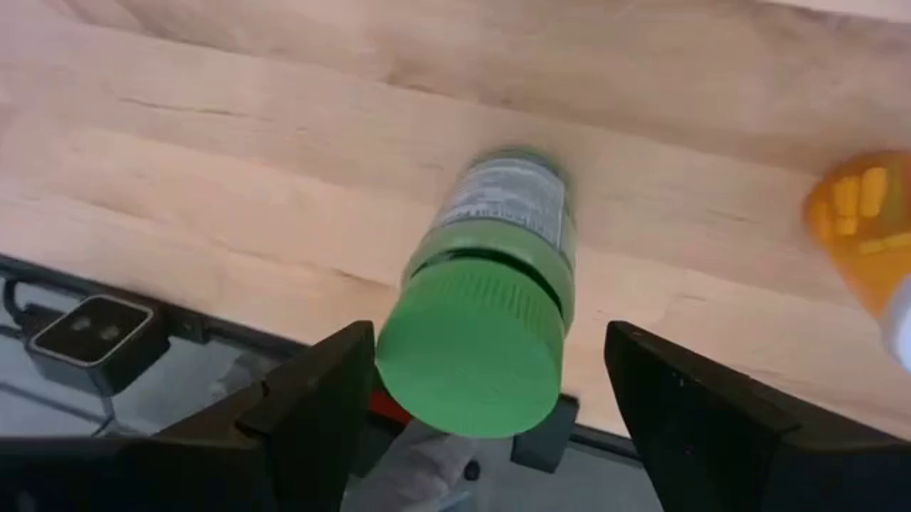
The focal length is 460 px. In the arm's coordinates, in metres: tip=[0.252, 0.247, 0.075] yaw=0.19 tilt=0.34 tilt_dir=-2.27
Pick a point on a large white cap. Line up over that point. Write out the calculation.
Large white cap: at (897, 319)
Spot straight below the gripper: (497, 338)
Offset right in the picture ≈ 0.091 m
Offset up in the picture ≈ 0.005 m
Picture right, in the arm's axes = (cos(yaw), sin(yaw)) = (cos(0.19), sin(0.19)) = (0.982, 0.189)
Picture up, in the arm's axes = (-sin(yaw), cos(yaw)) = (-0.189, 0.982)
Move = offset right × picture right + offset up × picture up = 0.091 × (0.982, 0.189) + 0.005 × (-0.189, 0.982) = (0.088, 0.022) m
Target = tip + move = (0.252, 0.247) + (0.088, 0.022) = (0.340, 0.269) m
Length of the move = √(0.088² + 0.022²) = 0.091 m
Lined up to begin with (within 0.02 m)? 0.091 ≥ 0.02, so no
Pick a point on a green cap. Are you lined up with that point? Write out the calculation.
Green cap: at (470, 350)
Spot straight below the gripper: (497, 338)
Offset right in the picture ≈ -0.005 m
Offset up in the picture ≈ 0.002 m
Picture right, in the arm's axes = (cos(yaw), sin(yaw)) = (cos(0.19), sin(0.19)) = (0.982, 0.189)
Picture up, in the arm's axes = (-sin(yaw), cos(yaw)) = (-0.189, 0.982)
Move = offset right × picture right + offset up × picture up = -0.005 × (0.982, 0.189) + 0.002 × (-0.189, 0.982) = (-0.005, 0.001) m
Target = tip + move = (0.252, 0.247) + (-0.005, 0.001) = (0.247, 0.248) m
Length of the move = √((-0.005)² + 0.001²) = 0.005 m
Lined up (within 0.02 m)? 0.005 < 0.02, so yes
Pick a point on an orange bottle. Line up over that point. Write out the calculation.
Orange bottle: at (859, 204)
Spot straight below the gripper: (497, 338)
Offset right in the picture ≈ 0.100 m
Offset up in the picture ≈ 0.013 m
Picture right, in the arm's axes = (cos(yaw), sin(yaw)) = (cos(0.19), sin(0.19)) = (0.982, 0.189)
Picture up, in the arm's axes = (-sin(yaw), cos(yaw)) = (-0.189, 0.982)
Move = offset right × picture right + offset up × picture up = 0.100 × (0.982, 0.189) + 0.013 × (-0.189, 0.982) = (0.096, 0.032) m
Target = tip + move = (0.252, 0.247) + (0.096, 0.032) = (0.348, 0.279) m
Length of the move = √(0.096² + 0.032²) = 0.101 m
Lined up to begin with (within 0.02 m)? 0.101 ≥ 0.02, so no
